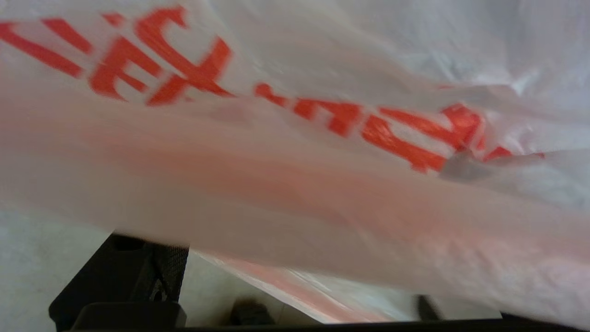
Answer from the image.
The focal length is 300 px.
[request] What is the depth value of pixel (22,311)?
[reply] 44.0 centimetres
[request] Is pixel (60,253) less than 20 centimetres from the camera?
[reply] no
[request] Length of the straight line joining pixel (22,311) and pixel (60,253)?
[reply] 11.2 centimetres
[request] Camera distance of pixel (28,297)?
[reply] 43.4 centimetres
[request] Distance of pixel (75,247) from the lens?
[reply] 42.7 centimetres
